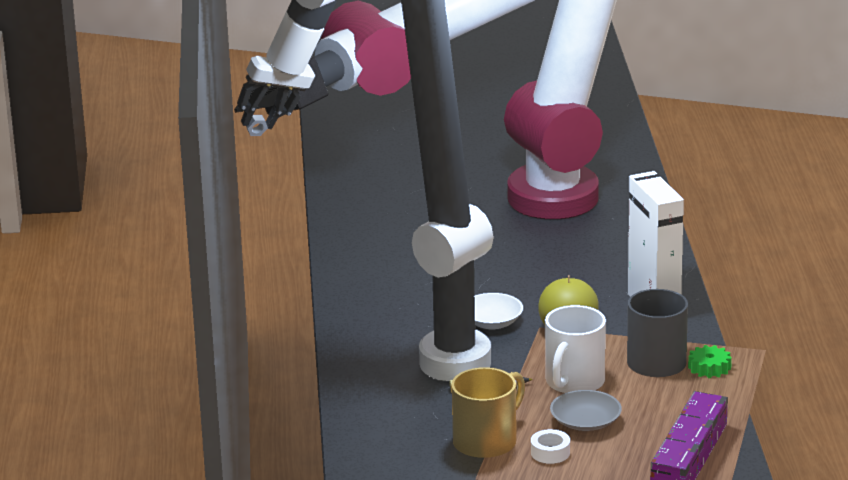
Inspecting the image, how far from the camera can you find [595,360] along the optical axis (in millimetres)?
3306

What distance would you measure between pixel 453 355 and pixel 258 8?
283.6cm

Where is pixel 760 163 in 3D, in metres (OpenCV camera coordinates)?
(0.720, -0.164, 5.514)

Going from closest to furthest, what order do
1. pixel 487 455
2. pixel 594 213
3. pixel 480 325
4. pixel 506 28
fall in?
pixel 487 455 < pixel 480 325 < pixel 594 213 < pixel 506 28

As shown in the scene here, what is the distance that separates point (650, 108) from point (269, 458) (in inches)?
64.13

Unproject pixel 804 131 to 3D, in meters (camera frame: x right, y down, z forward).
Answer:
(0.834, -0.238, 5.651)

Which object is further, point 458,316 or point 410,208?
point 410,208

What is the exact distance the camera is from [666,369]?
3.347 meters

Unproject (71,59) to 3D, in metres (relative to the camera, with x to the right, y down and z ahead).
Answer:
(-0.730, -0.374, 5.335)

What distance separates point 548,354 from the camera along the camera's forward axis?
3.320m

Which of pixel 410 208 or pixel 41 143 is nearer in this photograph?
pixel 410 208

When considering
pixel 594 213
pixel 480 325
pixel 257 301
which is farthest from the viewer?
pixel 257 301

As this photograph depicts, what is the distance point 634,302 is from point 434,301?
0.264m

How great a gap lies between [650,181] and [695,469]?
483 mm

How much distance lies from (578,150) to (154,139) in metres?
2.134

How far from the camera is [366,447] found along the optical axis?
10.556 ft

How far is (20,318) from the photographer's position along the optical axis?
16.363ft

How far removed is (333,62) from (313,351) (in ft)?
4.419

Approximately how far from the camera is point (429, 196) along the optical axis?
3264 millimetres

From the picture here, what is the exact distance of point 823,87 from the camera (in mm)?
5692

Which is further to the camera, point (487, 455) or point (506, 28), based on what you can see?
point (506, 28)

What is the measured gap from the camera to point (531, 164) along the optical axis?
12.344 ft

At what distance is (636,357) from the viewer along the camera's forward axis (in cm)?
335.2
